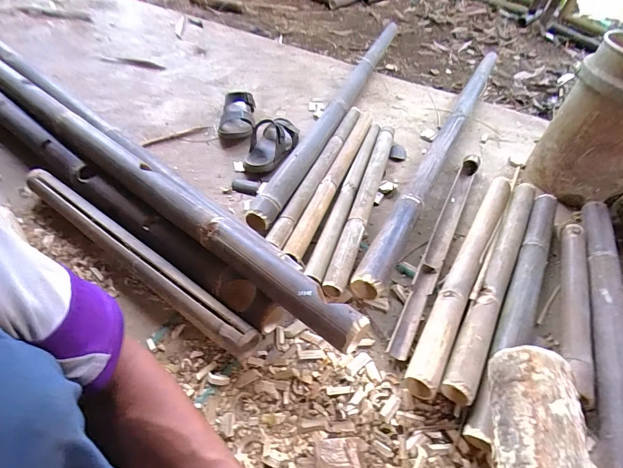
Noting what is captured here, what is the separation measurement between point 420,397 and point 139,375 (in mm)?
456

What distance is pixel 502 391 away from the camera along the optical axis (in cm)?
26.8

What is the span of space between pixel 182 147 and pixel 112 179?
26.6 centimetres

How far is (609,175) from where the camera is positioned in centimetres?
84.6

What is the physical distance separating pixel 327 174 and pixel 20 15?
1.394 m

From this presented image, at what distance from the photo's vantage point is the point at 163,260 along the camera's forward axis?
64.7 cm

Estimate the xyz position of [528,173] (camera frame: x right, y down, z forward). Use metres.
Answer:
(0.659, -0.182, 1.015)

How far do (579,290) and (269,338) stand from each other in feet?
2.150

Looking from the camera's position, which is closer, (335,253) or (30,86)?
(335,253)

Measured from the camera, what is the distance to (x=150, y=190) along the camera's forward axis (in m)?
0.676

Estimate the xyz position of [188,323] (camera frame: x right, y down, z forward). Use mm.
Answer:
(-224, 162, 610)

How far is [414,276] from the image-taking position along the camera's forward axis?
0.715 meters

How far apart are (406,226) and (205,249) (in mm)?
426

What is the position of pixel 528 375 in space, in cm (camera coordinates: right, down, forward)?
(16.8, 10.9, 25.9)

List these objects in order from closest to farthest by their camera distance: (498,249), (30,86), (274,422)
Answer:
(274,422)
(498,249)
(30,86)

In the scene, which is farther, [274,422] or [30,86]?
[30,86]

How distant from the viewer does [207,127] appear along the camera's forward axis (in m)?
0.986

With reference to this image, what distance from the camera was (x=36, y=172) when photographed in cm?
75.2

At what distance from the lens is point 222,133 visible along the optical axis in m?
0.972

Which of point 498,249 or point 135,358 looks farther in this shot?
point 498,249

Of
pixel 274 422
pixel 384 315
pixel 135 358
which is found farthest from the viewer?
pixel 384 315

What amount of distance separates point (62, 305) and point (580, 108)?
3.523 feet

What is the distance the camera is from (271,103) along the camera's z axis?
1117mm
